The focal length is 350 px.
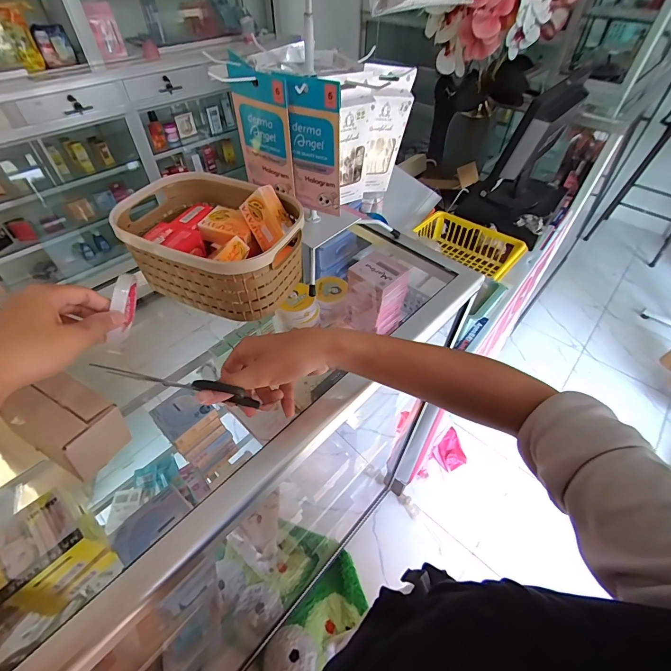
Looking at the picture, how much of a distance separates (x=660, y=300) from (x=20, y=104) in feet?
10.35

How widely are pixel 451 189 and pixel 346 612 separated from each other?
1289mm

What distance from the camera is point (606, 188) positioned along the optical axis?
1.91 meters

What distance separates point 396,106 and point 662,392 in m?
2.04

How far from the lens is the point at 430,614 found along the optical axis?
281mm

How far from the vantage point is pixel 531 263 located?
3.033 feet

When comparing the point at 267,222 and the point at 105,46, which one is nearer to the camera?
the point at 267,222

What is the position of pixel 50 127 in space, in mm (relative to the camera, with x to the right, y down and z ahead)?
(-1035, -756, 1275)

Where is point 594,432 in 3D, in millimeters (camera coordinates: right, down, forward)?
(206, 77, 280)

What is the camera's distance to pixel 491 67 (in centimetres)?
94.4

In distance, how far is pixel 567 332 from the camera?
1.83m

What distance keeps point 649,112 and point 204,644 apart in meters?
2.58

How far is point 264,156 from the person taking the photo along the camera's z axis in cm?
42.8

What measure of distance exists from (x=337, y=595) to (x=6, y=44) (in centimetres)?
212.7

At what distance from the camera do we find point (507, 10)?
2.646 feet

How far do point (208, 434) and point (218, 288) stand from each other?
0.706 feet

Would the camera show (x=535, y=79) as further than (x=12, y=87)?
No

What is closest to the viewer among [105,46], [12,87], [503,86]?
[503,86]

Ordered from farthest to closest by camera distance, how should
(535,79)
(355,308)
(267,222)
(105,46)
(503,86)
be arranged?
(105,46) > (535,79) > (503,86) > (355,308) > (267,222)

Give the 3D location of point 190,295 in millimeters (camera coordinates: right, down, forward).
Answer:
(-177, -49, 429)

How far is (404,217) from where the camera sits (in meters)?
0.98

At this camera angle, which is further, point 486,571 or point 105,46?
point 105,46

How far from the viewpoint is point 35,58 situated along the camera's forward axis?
1.30 meters
